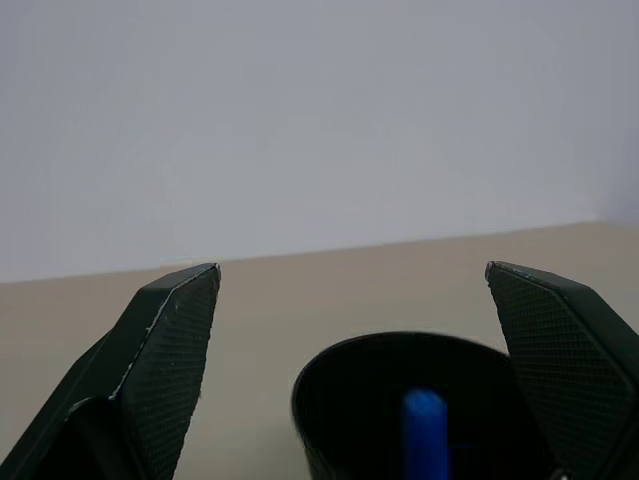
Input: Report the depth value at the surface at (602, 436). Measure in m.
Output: Estimated at 0.062m.
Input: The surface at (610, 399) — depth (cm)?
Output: Estimated at 6.0cm.
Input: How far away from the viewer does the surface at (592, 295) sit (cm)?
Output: 7.3cm or so.
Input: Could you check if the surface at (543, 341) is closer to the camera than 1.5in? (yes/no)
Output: no
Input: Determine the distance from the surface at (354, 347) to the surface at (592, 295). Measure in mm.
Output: About 134mm apart.
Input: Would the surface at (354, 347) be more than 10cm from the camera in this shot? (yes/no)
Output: yes
